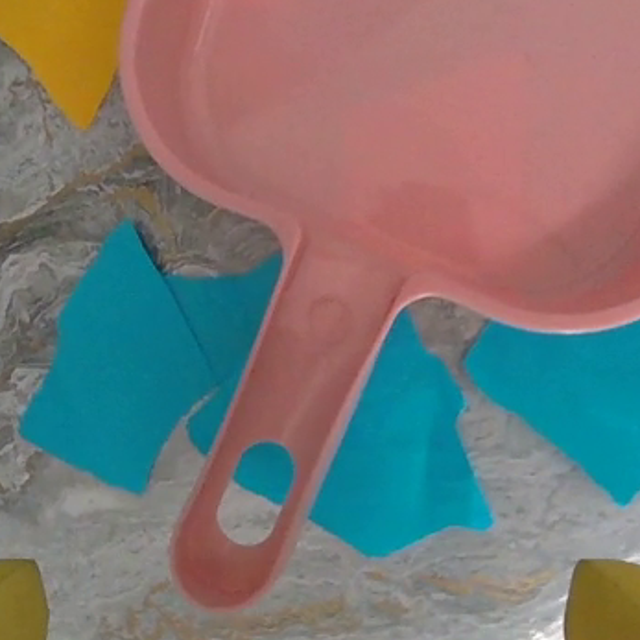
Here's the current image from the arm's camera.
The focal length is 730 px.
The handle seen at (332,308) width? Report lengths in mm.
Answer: about 24 mm
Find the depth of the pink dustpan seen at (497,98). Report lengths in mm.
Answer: about 177 mm
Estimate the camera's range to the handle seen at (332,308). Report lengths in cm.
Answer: about 15.8 cm
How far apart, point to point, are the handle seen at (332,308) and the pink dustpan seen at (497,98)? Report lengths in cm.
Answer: about 6.9 cm
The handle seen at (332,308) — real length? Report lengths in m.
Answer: about 0.082 m
